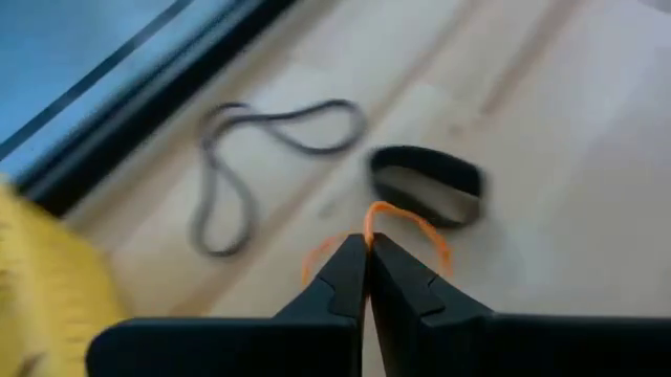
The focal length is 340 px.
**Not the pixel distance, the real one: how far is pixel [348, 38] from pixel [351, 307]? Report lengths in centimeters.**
about 17.8 centimeters

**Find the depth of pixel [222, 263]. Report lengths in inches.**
about 6.2 inches

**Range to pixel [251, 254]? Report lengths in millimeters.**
about 157 millimeters

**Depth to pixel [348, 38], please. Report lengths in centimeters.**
about 20.0 centimeters

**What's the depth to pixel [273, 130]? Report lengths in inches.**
about 7.1 inches

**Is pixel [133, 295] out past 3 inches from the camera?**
yes

